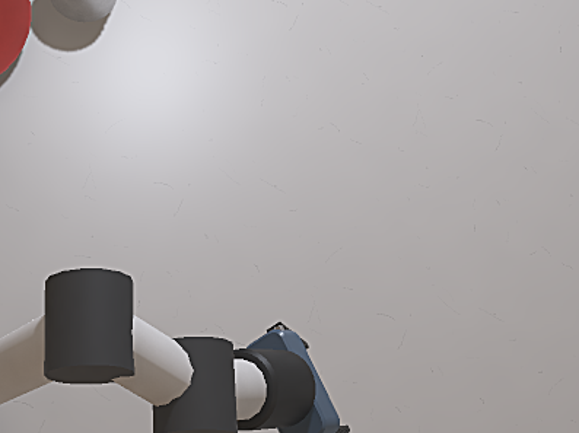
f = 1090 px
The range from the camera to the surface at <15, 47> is 4.3 ft.
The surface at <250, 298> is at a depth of 4.3 ft.
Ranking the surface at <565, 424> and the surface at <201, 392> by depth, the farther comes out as the surface at <565, 424>.
